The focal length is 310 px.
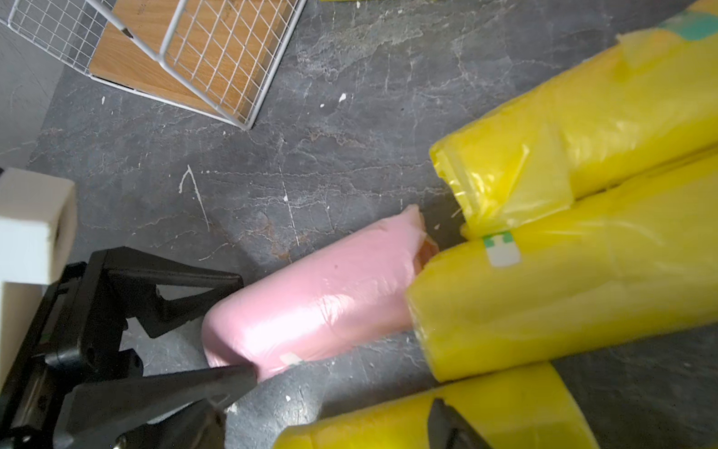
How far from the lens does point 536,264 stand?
4.46 inches

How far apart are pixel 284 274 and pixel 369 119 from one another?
113 millimetres

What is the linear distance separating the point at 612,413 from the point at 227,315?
0.611 feet

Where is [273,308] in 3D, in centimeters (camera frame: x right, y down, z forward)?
(-4.5, 4.1, 15.4)

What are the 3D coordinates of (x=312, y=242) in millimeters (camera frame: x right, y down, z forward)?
(-32, 12, 204)

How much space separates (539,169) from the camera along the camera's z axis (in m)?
0.119

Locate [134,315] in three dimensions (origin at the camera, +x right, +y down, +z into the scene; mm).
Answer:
(-143, 54, 179)

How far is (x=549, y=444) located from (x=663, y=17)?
18.8cm

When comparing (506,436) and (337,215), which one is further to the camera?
(337,215)

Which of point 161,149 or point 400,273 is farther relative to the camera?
point 161,149

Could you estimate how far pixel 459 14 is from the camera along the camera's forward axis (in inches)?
8.01

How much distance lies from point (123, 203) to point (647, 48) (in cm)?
38.4

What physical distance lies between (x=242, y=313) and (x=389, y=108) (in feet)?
0.492

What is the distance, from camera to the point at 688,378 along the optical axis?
130mm

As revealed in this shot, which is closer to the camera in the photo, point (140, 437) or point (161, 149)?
point (140, 437)

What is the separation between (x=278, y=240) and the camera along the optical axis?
21.4 centimetres

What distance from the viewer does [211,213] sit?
245 mm

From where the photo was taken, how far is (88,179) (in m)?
0.328

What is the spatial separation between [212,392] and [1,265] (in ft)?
0.318

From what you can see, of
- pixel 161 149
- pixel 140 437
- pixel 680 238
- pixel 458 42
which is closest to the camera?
pixel 680 238

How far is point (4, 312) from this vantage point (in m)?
0.097

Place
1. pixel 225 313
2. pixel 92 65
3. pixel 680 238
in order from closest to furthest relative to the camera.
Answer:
1. pixel 680 238
2. pixel 225 313
3. pixel 92 65

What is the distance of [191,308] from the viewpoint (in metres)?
0.195
